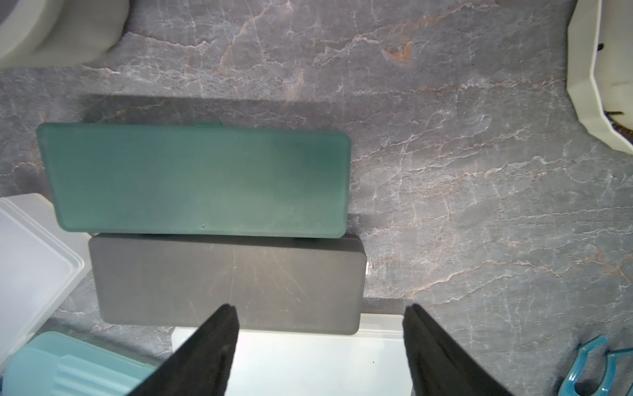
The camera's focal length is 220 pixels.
[request] If you stretched a string from the spot at (118, 52) straight to the dark grey case at (223, 274), how long would it be?
A. 6.1 inches
B. 12.2 inches
[reply] A
[request] From the camera, how far is the dark green case at (198, 178)?
A. 5.5 inches
B. 2.9 inches
C. 19.2 inches
D. 10.3 inches
[reply] A
[request] distance camera the spot at (141, 339)
A. 3.9 inches
B. 1.0 inches
C. 2.0 inches
D. 7.8 inches
[reply] D
[request] How far is the dark grey case at (223, 274) from me, looking through this camera?
A. 2.9 inches
B. 6.1 inches
[reply] B
[request] Say the depth of the spot at (545, 240).
A. 1.8 inches
B. 7.3 inches
C. 3.6 inches
[reply] B
[request] What distance is the spot at (226, 185) from the camera at?
A. 10.0 inches
B. 5.6 inches
[reply] B
[request] Measure the dark green case at (198, 178) to the spot at (540, 40), straight line.
A. 6.5 inches
B. 3.0 inches
C. 9.6 inches
D. 4.4 inches
[reply] C
[request] The spot at (118, 52) is how far from the camera?
A. 8.6 inches
B. 5.8 inches
[reply] B
